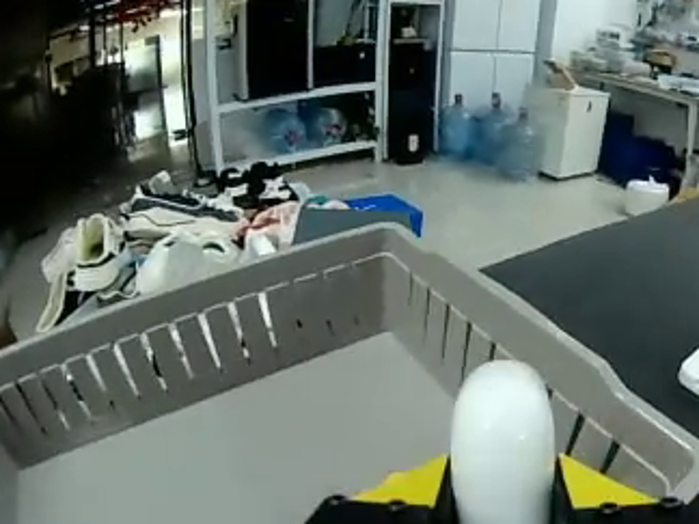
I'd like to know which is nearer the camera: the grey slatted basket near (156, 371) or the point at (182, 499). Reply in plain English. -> In the depth comparison of the grey slatted basket near (156, 371) and the point at (182, 499), the closer one is the point at (182, 499).
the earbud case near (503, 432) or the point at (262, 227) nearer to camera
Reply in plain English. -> Looking at the earbud case near (503, 432) and the point at (262, 227), the camera sits closer to the earbud case near (503, 432).
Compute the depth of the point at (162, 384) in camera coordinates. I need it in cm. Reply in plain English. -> The distance from the camera to the point at (162, 384) comes out to 27.2cm.
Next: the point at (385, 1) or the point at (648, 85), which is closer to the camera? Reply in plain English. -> In the depth comparison of the point at (385, 1) and the point at (648, 85), the closer one is the point at (648, 85).
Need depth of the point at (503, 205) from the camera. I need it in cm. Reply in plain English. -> The depth at the point at (503, 205) is 242.6cm.
